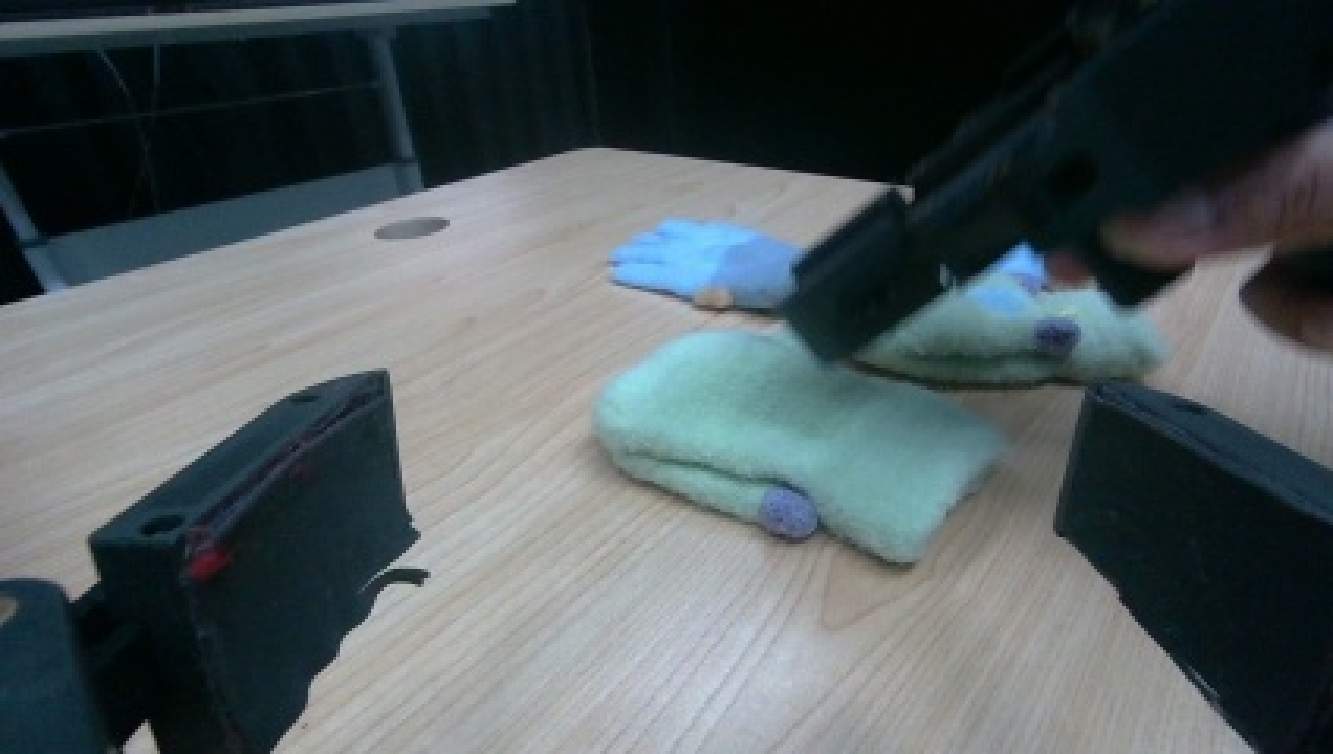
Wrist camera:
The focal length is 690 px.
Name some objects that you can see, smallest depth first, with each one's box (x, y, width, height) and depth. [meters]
green fuzzy sock: [594, 333, 409, 229], 0.201 m
blue glove: [610, 220, 189, 91], 0.342 m

